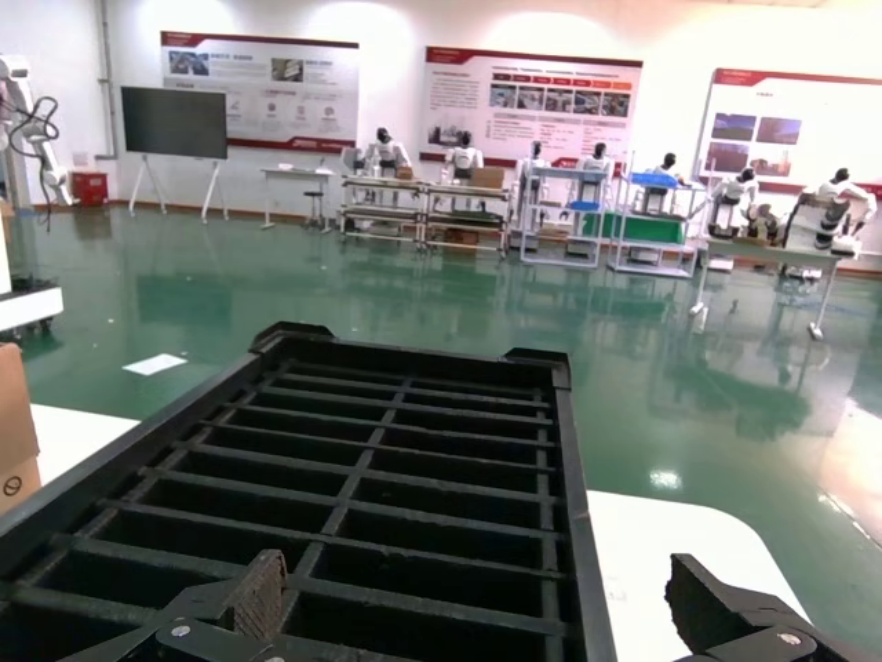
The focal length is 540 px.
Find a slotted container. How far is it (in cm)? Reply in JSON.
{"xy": [386, 455], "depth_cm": 43.0}
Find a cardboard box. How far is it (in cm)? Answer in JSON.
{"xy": [15, 429], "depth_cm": 49.6}
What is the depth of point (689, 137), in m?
6.069
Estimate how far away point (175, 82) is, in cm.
642.7
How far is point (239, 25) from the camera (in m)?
6.235
